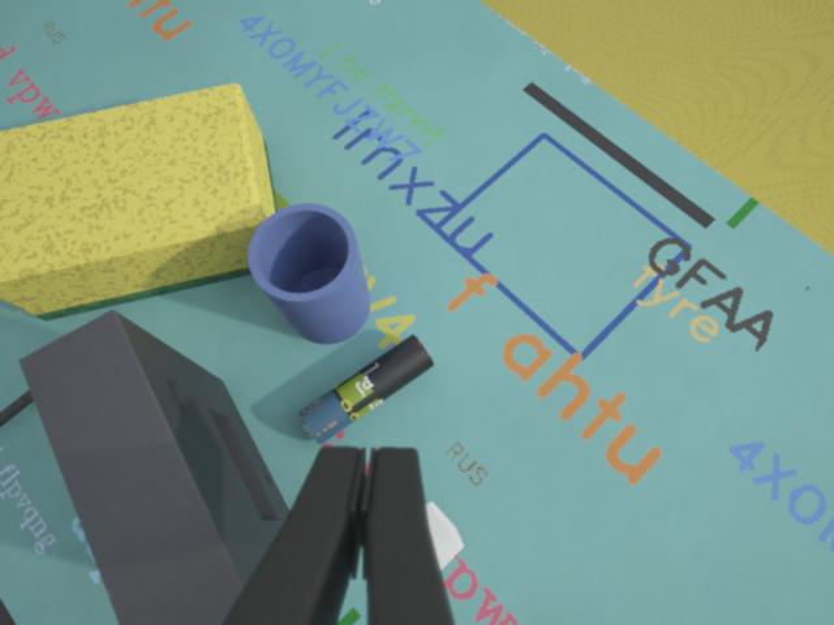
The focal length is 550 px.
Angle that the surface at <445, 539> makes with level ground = 5 degrees
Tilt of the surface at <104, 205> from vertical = 90 degrees
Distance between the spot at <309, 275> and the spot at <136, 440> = 10 centimeters
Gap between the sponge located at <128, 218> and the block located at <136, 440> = 4 centimeters
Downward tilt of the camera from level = 70 degrees
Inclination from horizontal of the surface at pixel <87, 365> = 0 degrees
